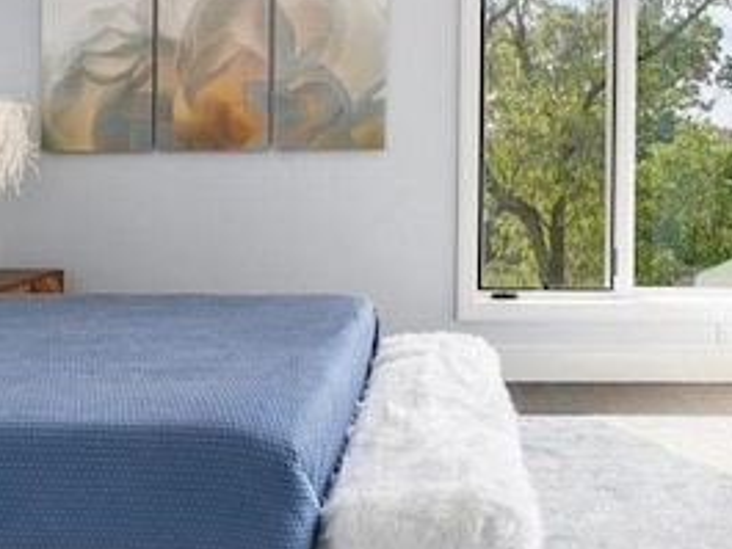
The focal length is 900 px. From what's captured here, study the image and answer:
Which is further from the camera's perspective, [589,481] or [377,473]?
[589,481]

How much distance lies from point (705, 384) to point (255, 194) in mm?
2435

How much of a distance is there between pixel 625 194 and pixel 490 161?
72 centimetres

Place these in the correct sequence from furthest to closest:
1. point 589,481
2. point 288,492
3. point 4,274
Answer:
point 4,274
point 589,481
point 288,492

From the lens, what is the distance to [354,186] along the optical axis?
14.9 feet

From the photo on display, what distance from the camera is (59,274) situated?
14.6 feet

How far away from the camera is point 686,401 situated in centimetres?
409

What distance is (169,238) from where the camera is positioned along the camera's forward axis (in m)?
4.68

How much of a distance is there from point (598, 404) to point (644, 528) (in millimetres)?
1407

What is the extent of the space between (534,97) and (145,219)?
6.74 feet

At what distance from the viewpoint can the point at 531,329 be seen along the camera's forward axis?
4524 mm

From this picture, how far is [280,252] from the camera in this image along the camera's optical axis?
4.62 metres

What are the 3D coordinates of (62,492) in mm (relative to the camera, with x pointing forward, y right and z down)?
(1887, -572, 410)

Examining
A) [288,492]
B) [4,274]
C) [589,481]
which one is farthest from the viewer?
[4,274]

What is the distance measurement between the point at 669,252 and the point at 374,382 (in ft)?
7.94

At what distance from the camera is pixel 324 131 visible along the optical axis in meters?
4.48

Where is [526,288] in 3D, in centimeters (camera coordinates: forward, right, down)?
(461, 83, 7)

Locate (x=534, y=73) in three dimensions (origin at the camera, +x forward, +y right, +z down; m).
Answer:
(4.46, 0.87, -1.03)

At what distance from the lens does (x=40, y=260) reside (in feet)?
15.8

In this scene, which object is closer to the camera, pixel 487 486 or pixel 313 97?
pixel 487 486

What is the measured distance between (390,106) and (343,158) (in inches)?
13.9

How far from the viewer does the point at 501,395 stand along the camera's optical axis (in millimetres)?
2579

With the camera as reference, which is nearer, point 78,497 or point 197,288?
point 78,497
